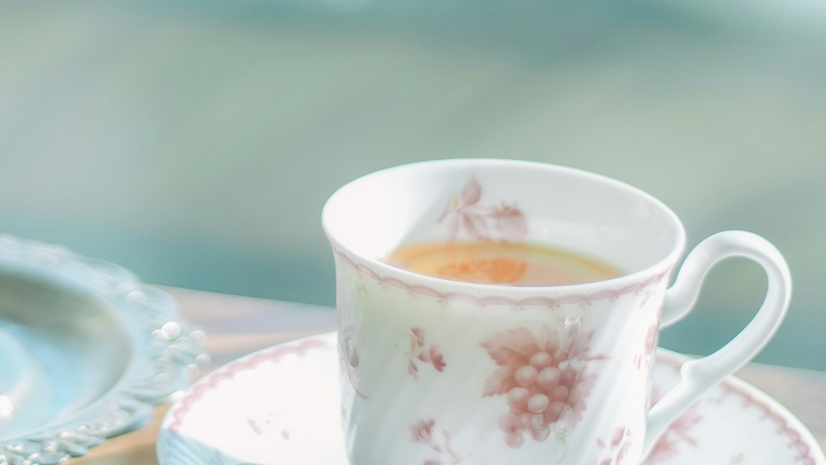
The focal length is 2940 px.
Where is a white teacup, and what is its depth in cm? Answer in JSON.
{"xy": [512, 347], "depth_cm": 59.4}
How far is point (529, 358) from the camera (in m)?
0.594
